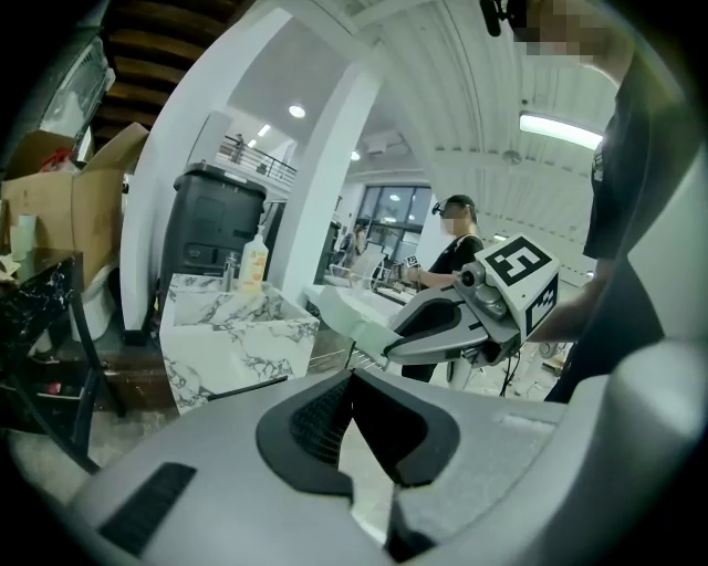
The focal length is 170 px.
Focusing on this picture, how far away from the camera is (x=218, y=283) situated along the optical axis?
2.029 ft

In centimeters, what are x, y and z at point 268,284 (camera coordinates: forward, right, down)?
(78.4, -42.8, 0.8)

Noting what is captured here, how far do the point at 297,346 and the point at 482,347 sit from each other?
52.0 centimetres

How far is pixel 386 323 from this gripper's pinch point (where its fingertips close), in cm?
8.3

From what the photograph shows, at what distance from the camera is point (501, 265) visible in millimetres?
135

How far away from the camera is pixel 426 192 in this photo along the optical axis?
17.902 ft

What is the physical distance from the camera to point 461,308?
16.3cm

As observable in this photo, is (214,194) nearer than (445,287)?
No

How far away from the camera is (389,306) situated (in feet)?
4.276

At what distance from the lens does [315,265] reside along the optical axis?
104.2cm

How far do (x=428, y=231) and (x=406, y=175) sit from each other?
7.044ft

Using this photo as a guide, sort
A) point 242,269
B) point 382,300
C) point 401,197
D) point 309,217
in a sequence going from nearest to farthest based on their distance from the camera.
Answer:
point 242,269, point 309,217, point 382,300, point 401,197

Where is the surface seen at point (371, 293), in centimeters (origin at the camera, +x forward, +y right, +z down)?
(144.6, 15.2, 9.1)

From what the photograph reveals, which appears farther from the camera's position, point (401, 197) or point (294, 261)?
point (401, 197)

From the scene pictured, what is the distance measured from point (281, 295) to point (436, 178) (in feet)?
9.631

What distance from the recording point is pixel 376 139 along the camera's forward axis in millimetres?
4049

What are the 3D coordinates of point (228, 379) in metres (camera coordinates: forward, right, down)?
(0.364, -0.350, 0.271)

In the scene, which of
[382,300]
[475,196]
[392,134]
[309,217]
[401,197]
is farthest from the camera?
[401,197]

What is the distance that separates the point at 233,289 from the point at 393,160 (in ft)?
20.175

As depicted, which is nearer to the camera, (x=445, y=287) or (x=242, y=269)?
(x=445, y=287)

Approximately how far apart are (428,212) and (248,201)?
5884mm

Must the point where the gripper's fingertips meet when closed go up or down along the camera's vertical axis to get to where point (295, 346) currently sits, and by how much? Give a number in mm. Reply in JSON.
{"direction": "down", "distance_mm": 160}

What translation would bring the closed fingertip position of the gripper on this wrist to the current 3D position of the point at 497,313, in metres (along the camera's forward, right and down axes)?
(0.019, 0.128, -0.025)

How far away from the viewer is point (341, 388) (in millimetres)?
89

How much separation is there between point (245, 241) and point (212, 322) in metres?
0.571

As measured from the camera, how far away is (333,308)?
0.152 meters

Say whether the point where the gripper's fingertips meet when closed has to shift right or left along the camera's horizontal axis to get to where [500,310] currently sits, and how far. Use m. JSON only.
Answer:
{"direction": "right", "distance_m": 0.131}
